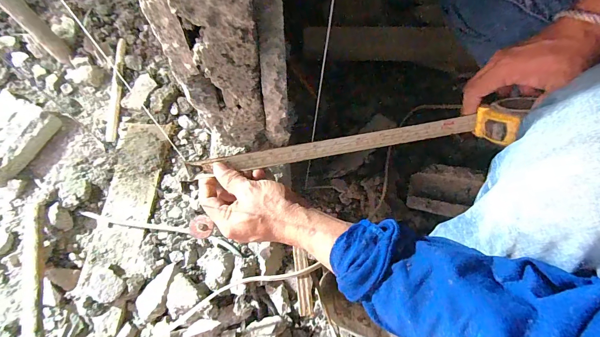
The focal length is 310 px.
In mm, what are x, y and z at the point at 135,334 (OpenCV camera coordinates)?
(-294, 298, 556)

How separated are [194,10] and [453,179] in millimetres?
538

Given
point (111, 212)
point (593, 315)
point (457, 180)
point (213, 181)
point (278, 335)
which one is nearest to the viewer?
point (593, 315)

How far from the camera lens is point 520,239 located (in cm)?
20.6

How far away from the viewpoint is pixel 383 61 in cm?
73.4

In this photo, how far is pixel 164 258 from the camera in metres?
0.60

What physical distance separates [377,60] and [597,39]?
490 millimetres

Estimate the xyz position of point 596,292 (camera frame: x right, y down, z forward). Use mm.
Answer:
(164, 68, 172)

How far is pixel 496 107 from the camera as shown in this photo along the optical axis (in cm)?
33.0

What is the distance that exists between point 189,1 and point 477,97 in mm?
294

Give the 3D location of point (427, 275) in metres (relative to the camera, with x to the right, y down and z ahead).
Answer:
(0.097, 0.081, 0.235)

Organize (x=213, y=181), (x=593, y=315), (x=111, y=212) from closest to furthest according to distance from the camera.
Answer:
(x=593, y=315) < (x=213, y=181) < (x=111, y=212)

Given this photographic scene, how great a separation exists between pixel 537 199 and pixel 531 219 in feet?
0.05

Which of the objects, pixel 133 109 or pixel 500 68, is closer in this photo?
pixel 500 68

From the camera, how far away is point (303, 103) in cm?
60.9

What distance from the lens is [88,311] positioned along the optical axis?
564 millimetres

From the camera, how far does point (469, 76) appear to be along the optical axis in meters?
0.71

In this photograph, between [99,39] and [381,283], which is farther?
[99,39]

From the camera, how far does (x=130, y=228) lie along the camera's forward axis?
62.9 cm

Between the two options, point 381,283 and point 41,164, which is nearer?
point 381,283

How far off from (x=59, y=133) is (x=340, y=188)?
665 mm

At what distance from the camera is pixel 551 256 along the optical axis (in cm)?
19.8

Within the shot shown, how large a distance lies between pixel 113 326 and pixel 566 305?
2.145 ft
